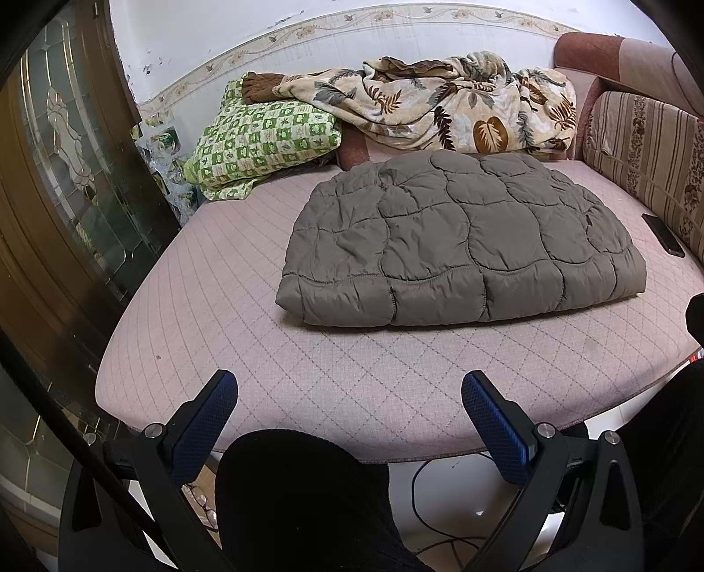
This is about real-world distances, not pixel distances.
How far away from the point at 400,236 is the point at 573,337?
256 millimetres

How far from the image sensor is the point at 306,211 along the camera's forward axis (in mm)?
419

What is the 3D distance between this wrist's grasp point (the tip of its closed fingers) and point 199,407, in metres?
0.073

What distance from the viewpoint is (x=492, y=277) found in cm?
25.4

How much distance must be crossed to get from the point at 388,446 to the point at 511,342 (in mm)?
182

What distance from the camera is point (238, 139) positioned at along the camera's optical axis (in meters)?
0.680

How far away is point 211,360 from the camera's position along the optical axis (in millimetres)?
347

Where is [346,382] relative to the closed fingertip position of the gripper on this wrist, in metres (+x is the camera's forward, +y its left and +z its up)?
(0.162, 0.004, -0.064)

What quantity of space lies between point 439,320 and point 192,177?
3.028 ft

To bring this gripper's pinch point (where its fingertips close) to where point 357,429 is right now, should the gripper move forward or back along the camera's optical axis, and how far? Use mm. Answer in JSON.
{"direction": "forward", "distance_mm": 131}

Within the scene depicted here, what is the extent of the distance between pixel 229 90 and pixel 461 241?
3.459 ft

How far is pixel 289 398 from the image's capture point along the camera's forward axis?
293 mm

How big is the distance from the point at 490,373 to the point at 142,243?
1.276 meters

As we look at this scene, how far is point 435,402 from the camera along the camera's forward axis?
25.9cm

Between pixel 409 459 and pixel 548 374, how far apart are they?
18.3 centimetres

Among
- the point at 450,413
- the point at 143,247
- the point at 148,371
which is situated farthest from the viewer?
the point at 143,247

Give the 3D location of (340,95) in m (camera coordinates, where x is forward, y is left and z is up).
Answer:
(0.619, 0.028, 0.557)

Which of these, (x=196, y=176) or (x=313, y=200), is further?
(x=196, y=176)

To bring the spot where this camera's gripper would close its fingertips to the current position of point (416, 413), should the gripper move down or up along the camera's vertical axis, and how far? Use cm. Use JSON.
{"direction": "down", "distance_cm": 8.9}

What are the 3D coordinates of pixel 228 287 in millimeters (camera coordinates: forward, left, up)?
(461, 222, 12)

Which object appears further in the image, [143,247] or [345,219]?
[143,247]

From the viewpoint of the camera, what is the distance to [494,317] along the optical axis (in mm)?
273

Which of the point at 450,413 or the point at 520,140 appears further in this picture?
the point at 520,140

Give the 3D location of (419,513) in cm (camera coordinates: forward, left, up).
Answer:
(45.6, -15.8, -49.9)

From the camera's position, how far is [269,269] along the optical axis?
0.470 metres

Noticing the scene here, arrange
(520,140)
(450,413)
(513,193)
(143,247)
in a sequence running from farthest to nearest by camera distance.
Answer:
(143,247), (520,140), (513,193), (450,413)

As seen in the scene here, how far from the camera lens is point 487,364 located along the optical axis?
268mm
